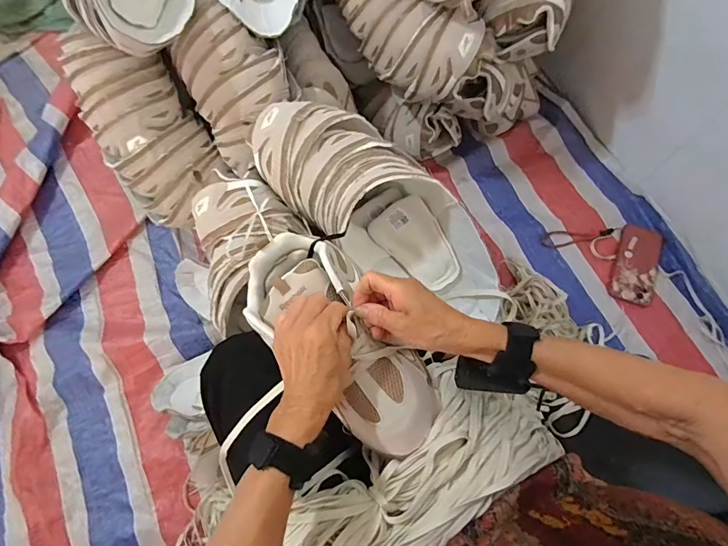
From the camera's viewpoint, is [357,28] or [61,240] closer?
[357,28]

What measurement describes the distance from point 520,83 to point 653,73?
228 mm

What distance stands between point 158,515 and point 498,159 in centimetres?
94.5

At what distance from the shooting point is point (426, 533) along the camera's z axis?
1.189 ft

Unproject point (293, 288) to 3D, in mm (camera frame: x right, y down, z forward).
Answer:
(-73, 16, 419)

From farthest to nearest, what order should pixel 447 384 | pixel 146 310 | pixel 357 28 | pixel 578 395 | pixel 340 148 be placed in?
pixel 146 310 → pixel 357 28 → pixel 340 148 → pixel 447 384 → pixel 578 395

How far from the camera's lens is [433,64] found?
646 mm

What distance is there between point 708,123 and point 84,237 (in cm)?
120.2

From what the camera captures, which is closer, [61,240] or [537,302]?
[537,302]

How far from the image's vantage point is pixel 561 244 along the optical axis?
816 millimetres

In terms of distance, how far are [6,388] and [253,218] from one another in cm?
65.7

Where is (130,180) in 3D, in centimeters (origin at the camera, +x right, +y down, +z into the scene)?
(-38.9, -15.4, 67.2)

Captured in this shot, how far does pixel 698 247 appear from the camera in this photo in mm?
764

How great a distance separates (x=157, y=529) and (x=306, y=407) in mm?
560

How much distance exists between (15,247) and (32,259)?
5.6cm

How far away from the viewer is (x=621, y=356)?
33.5 cm

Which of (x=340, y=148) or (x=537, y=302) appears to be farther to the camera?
(x=537, y=302)

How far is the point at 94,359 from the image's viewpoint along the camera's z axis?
766 mm

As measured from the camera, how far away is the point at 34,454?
2.398ft

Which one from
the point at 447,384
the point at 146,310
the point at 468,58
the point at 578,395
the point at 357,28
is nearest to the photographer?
the point at 578,395

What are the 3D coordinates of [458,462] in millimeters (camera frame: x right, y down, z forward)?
(88, 177, 377)

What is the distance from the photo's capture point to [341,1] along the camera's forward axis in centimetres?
72.7

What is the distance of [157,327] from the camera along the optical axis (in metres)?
0.783
